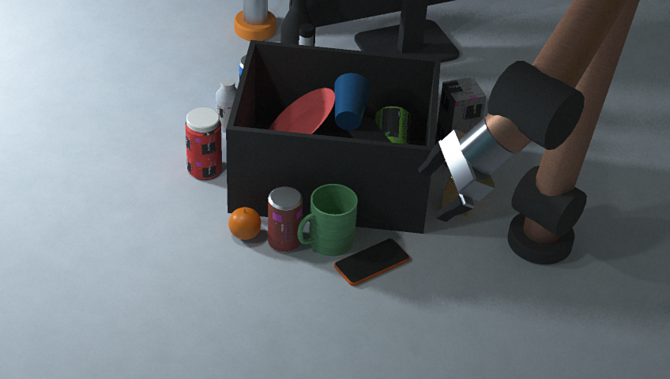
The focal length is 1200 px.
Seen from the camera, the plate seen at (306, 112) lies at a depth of 8 feet.
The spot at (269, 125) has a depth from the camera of 9 feet.
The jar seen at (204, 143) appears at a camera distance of 8 feet.
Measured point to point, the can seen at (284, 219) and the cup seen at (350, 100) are 1 foot apart.
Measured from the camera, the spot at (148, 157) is 8 feet away.
